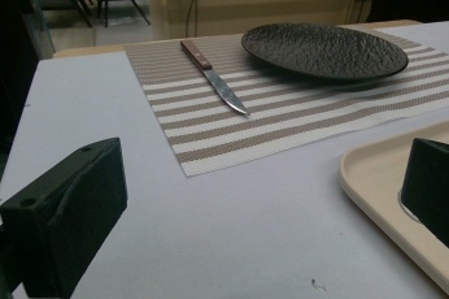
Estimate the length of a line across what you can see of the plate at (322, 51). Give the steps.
Physical size ≈ 20.0 cm
Opposite edges: (241, 39), (406, 63)
Size in pixels = √((406 - 241)² + (63 - 39)²) = 167 px
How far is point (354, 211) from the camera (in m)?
0.175
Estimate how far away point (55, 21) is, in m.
2.917
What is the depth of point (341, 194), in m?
0.187
